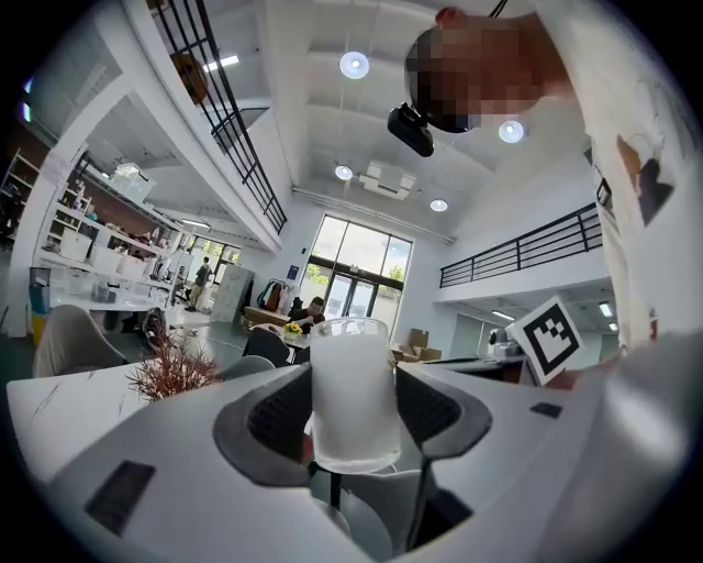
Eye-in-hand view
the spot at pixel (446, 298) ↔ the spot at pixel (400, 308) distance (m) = 1.55
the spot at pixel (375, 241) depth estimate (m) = 5.94
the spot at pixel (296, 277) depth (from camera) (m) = 5.26
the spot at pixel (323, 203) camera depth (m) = 5.57
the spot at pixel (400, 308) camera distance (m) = 5.41
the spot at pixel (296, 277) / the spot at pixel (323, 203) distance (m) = 2.78
